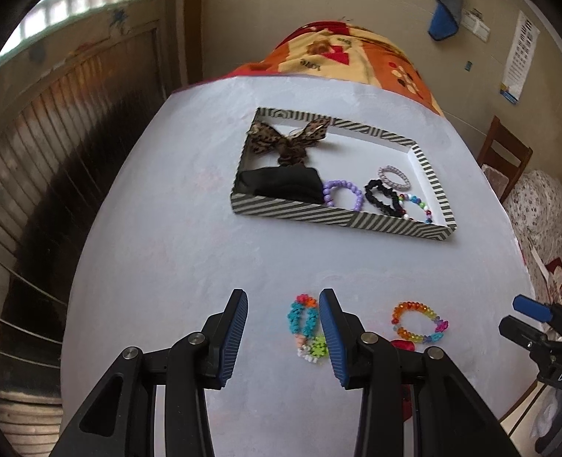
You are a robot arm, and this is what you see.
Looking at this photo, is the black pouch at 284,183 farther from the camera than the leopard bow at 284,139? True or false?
false
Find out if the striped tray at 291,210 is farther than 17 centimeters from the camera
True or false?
true
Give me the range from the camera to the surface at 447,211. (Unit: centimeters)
29.1
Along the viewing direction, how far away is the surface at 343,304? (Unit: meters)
0.228
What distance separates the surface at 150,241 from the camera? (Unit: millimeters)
242
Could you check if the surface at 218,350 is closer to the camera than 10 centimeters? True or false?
true
